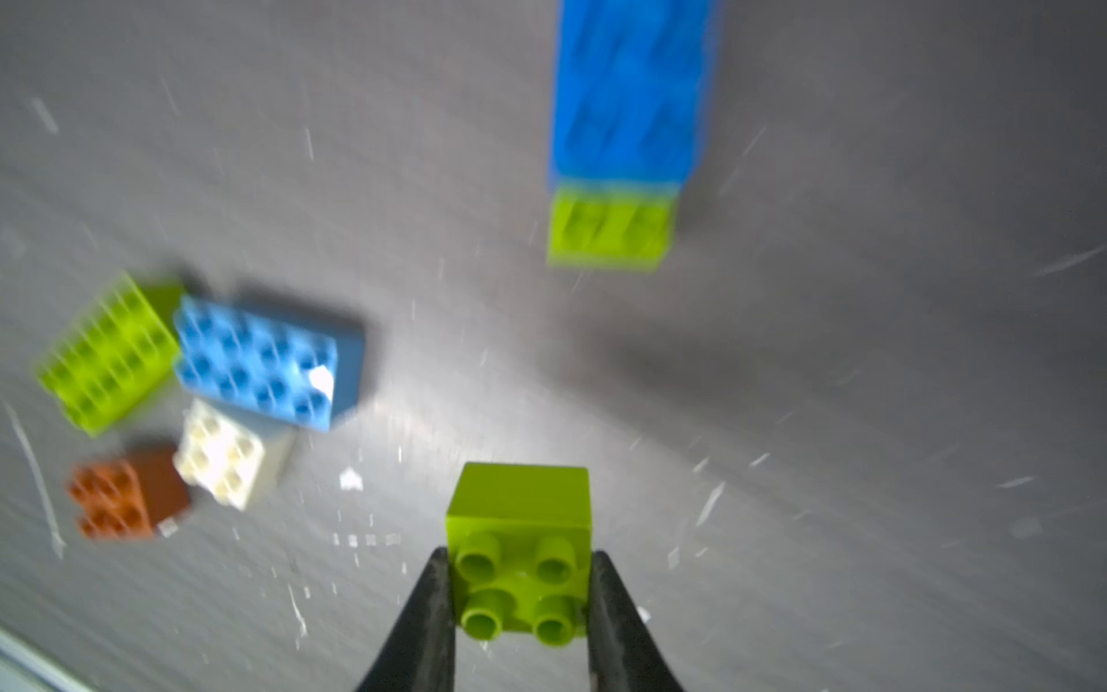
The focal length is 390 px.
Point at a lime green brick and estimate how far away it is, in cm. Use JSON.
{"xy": [520, 510], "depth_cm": 8.0}
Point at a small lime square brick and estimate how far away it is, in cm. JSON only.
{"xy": [609, 226], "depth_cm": 10.4}
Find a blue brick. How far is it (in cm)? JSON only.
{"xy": [255, 361], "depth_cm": 14.6}
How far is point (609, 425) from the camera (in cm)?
15.3
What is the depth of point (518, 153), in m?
0.142
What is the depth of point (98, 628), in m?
0.209
